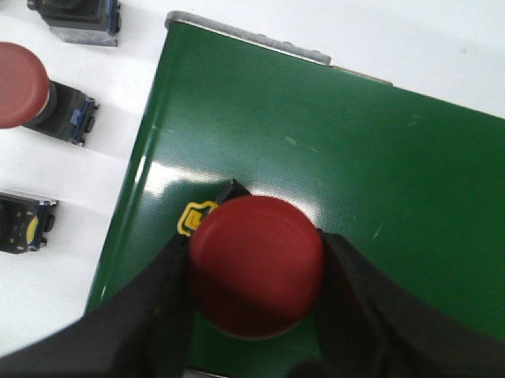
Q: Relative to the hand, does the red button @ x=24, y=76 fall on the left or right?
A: Left.
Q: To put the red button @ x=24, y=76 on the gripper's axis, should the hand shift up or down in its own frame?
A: Up.
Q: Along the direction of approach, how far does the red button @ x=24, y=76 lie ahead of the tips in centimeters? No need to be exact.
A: 8 cm.
